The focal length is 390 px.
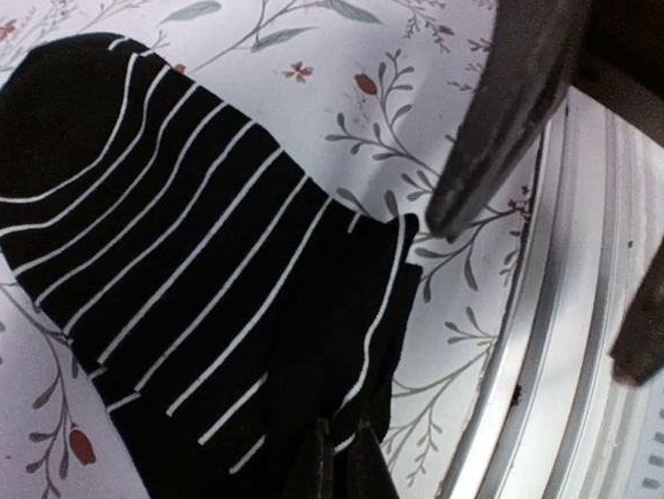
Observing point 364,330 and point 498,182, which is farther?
point 364,330

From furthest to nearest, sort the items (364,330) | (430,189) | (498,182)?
(430,189) > (364,330) > (498,182)

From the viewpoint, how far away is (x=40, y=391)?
0.09 m

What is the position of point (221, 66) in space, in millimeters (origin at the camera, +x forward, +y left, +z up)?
(127, 41, 66)

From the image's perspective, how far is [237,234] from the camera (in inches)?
4.17

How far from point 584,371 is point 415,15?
0.17 meters

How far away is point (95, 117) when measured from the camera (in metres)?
0.10

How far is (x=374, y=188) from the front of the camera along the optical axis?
0.411 feet

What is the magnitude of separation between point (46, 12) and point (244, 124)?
123 millimetres

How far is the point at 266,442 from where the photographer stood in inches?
3.59

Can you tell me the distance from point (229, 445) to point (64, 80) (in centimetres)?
12.6

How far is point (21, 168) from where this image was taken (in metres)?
0.09

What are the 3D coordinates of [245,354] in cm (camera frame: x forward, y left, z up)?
(9.8, 2.3, -2.7)

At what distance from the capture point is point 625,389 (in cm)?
12.2

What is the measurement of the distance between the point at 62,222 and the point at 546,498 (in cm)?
18.4

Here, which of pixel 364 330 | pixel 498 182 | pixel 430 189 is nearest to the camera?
pixel 498 182

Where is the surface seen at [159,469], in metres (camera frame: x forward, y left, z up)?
(0.086, 0.046, -0.058)

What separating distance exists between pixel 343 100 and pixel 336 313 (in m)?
0.08

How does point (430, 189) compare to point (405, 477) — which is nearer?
point (405, 477)

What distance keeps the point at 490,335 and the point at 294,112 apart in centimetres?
10.0

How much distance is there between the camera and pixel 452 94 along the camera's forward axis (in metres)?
0.14

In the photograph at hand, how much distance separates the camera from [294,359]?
97 mm

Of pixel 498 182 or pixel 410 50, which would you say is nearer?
pixel 498 182
